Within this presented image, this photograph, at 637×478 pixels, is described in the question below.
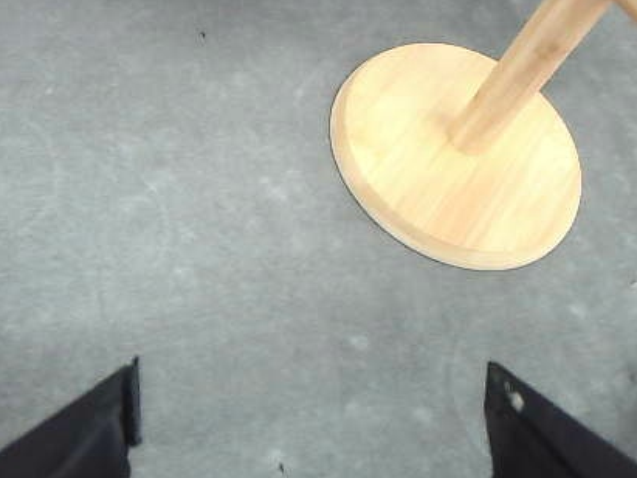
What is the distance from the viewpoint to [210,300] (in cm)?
33.2

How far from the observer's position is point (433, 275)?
0.372 meters

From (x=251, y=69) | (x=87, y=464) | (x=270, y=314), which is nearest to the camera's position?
(x=87, y=464)

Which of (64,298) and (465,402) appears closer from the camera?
(64,298)

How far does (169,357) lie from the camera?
0.314 m

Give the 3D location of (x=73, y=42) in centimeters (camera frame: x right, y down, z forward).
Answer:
(-13.4, -10.7, 38.2)

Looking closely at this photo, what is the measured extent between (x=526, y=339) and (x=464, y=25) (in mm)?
224

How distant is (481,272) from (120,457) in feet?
0.959

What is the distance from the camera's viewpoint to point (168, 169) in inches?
14.18

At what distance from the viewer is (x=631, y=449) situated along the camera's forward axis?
13.92 inches

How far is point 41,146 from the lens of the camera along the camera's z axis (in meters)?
0.347

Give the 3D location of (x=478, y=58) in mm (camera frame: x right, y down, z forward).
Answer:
(101, -114, 442)

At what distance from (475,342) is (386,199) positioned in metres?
0.086

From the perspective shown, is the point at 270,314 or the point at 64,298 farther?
the point at 270,314

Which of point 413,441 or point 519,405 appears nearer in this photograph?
point 519,405

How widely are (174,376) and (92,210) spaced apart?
0.091 m

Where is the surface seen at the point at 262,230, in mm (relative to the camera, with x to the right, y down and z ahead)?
(-28, -4, 358)

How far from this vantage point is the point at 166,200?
1.154 feet

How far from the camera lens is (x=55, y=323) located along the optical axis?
308 mm

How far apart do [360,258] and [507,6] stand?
246mm

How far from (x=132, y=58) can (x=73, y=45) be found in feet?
0.103

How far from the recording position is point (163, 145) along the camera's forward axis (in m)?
0.366

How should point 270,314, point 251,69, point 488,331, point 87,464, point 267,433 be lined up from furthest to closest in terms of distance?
point 251,69 → point 488,331 → point 270,314 → point 267,433 → point 87,464
